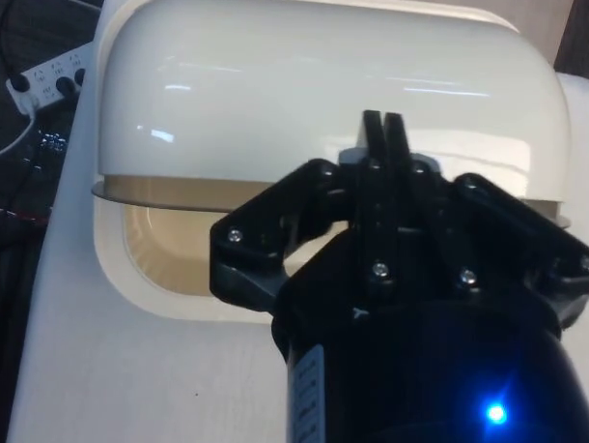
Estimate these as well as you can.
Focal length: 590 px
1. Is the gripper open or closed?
It looks partly closed.
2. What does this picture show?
A black robotic hand is at the rounded cover of a cream-white container on a pale surface.
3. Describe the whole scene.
A black robotic hand with jointed fingers and a glowing blue light reaches over a glossy cream-white container with a rounded cover. The container is partly uncovered, showing a beige inside, and it rests on a pale surface. A white power strip with plugs and some cables is on the dark area at the left.
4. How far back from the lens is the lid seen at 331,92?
Around 341 millimeters.
